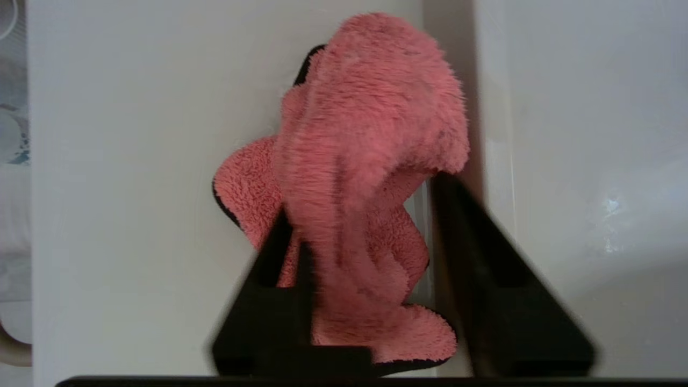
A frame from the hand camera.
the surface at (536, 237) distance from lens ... 24 cm
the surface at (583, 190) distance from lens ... 24 cm
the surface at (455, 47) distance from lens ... 17 cm
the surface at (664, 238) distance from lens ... 24 cm
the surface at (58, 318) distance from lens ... 19 cm
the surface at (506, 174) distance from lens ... 15 cm
